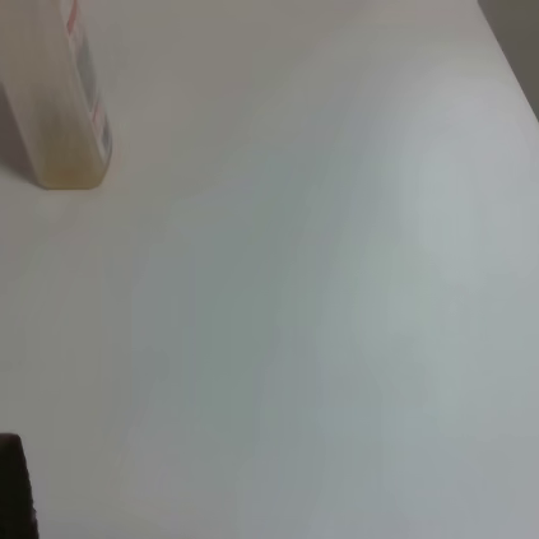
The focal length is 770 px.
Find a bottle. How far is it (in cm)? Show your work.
Location: (49, 93)
Edge pixels: (8, 100), (96, 79)
Apparent size = √((96 − 8)² + (100 − 79)²) = 90 px
Real size ≈ 5.2 cm
Distance from the camera = focal length × real size / apparent size = 770 × 5.2 / 90 = 44.5 cm
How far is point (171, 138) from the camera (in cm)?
51.4
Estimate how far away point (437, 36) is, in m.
0.614
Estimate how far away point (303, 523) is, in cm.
34.4
